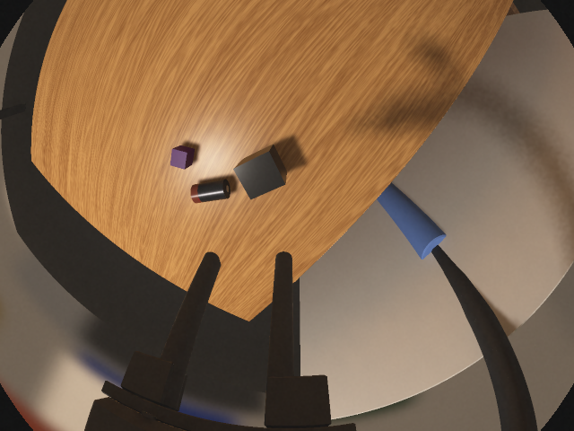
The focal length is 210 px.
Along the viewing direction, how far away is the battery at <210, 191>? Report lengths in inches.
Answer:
Approx. 12.3 inches.
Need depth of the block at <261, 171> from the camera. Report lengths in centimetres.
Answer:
Approx. 26.6 centimetres.
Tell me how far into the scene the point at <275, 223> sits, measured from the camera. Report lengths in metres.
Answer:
Approx. 0.373 metres.
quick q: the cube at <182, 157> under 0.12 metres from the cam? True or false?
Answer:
False.
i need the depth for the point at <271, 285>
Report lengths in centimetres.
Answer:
Approx. 45.4 centimetres.
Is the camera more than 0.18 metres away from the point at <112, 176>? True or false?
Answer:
True.
